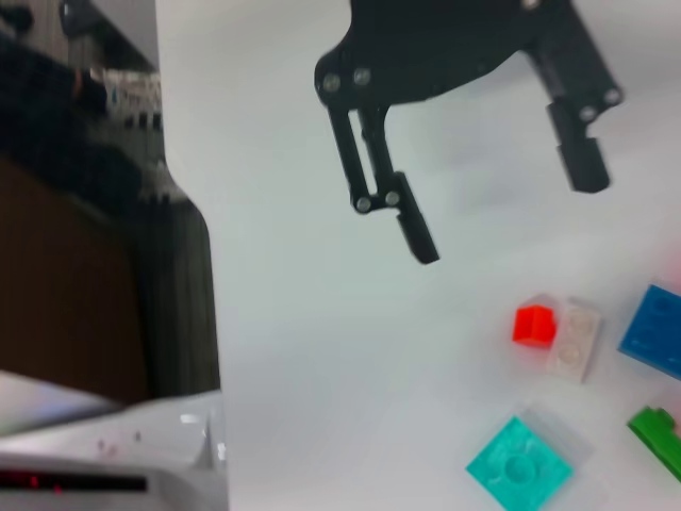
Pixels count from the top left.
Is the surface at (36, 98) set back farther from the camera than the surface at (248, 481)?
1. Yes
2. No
1

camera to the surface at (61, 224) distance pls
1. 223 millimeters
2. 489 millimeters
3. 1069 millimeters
3

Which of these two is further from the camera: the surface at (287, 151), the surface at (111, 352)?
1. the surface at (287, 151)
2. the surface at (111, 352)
2

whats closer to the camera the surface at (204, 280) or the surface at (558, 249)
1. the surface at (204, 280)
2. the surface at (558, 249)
2

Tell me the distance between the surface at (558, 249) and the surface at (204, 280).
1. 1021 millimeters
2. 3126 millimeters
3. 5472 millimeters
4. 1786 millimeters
1

